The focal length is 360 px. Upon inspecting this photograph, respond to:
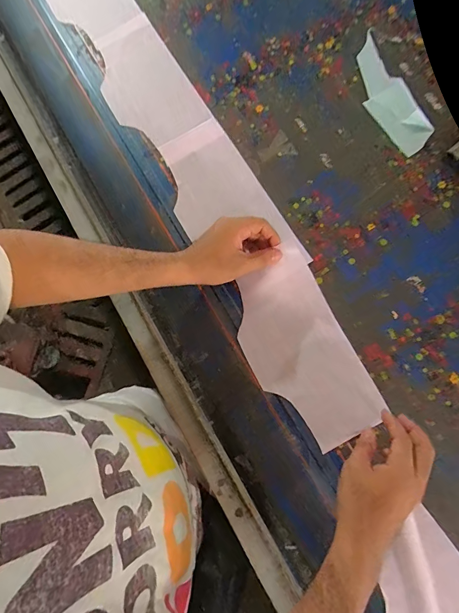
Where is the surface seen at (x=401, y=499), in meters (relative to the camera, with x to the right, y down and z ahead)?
(0.178, 0.200, 0.373)

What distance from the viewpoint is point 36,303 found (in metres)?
0.423

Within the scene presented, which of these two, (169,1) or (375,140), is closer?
(375,140)

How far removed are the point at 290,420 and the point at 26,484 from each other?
13.58 inches

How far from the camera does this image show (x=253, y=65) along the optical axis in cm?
61.4

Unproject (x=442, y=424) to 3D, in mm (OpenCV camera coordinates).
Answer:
(283, 157, 479)

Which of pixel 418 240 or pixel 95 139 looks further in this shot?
pixel 95 139

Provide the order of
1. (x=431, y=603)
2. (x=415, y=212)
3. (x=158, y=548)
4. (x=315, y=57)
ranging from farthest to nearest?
1. (x=315, y=57)
2. (x=415, y=212)
3. (x=431, y=603)
4. (x=158, y=548)

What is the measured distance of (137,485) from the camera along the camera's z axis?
13.61 inches

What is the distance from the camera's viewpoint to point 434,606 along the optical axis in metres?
0.440

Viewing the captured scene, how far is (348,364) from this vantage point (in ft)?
1.629

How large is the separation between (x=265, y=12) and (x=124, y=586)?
832mm

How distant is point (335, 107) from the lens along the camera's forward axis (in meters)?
0.592

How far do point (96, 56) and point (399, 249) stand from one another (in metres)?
0.612

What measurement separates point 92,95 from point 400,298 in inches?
23.80

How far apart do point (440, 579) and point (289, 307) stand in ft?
1.268

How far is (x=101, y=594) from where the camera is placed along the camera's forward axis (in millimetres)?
251

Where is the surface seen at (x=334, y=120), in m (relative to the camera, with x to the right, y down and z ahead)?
(0.171, -0.303, 0.587)

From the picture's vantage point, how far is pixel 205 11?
0.639 m

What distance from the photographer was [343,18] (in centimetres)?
63.4

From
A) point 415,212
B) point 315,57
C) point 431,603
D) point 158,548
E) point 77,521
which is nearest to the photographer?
point 77,521

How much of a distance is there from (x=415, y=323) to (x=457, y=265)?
108mm

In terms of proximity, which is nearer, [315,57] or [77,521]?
[77,521]
